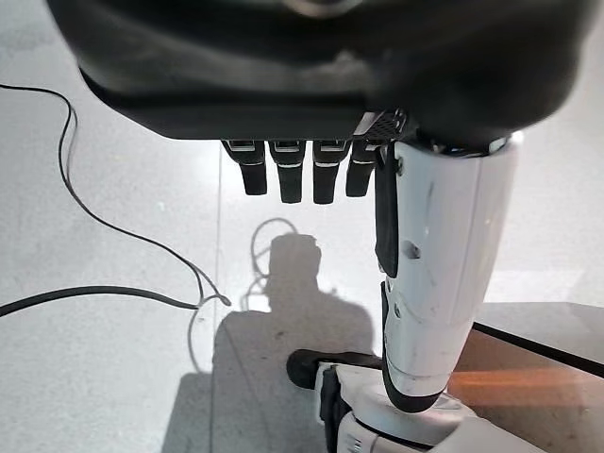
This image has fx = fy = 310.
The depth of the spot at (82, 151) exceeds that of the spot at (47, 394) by 12.2 cm.
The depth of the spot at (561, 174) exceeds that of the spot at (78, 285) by 10.4 cm.
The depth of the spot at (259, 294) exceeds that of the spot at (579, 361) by 29.2 cm.
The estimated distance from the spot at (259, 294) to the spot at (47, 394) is 35.2 cm.
